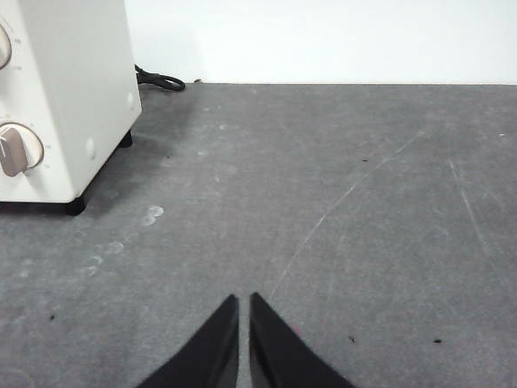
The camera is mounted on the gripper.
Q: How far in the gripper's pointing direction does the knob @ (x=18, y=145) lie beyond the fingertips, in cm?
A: The knob @ (x=18, y=145) is 18.5 centimeters ahead.
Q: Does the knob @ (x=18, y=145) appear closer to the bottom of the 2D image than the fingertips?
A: No.
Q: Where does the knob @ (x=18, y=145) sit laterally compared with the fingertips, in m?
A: Looks like 0.163 meters left.
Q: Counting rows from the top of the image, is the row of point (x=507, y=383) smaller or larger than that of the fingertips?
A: The row number is larger for point (x=507, y=383).
